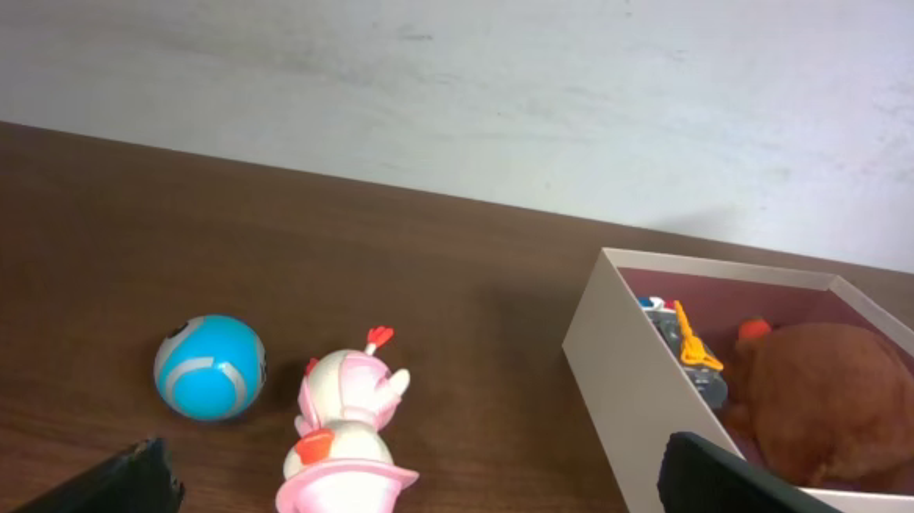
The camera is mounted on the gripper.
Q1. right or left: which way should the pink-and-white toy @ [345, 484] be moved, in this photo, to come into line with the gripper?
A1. right

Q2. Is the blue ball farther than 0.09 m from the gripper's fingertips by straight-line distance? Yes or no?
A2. yes

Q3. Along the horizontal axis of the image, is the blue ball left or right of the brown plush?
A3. left

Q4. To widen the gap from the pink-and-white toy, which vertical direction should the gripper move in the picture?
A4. up

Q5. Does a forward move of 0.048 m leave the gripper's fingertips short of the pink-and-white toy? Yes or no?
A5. yes

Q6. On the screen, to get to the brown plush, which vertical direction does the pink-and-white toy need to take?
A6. up

